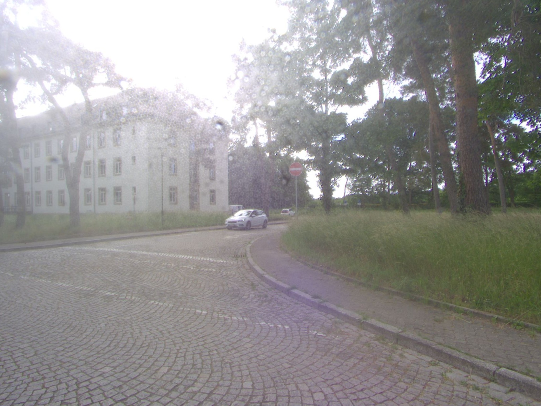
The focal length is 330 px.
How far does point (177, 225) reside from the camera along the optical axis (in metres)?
24.0

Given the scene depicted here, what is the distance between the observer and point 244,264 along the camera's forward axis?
385 inches

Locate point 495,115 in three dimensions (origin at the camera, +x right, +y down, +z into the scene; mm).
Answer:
(5007, -1857, 7619)

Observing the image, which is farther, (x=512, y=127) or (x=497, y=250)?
(x=512, y=127)

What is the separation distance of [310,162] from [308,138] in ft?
5.69

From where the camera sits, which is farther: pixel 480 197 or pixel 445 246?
pixel 480 197

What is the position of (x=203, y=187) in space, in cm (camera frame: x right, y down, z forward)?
(-969, -216, 4738)

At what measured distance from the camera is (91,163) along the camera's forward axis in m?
43.0

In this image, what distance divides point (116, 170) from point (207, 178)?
40.8ft

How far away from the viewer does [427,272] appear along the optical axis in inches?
234

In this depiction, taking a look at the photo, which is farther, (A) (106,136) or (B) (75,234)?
(A) (106,136)

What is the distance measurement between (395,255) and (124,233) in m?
16.4

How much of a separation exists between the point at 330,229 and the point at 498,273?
5086 millimetres

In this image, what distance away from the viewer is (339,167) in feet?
62.1

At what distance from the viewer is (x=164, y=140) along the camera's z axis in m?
40.7

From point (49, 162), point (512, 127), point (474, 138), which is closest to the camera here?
point (474, 138)

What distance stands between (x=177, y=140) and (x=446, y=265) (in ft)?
134

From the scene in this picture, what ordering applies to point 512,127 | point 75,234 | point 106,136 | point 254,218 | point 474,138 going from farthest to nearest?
1. point 106,136
2. point 512,127
3. point 254,218
4. point 75,234
5. point 474,138

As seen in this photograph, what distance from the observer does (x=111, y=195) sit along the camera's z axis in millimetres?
41280

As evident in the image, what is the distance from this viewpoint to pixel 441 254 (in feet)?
19.7

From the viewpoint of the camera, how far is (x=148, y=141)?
126 ft

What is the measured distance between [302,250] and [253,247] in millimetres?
3531

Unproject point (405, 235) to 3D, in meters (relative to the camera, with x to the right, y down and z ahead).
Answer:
(2.67, 0.62, 6.67)
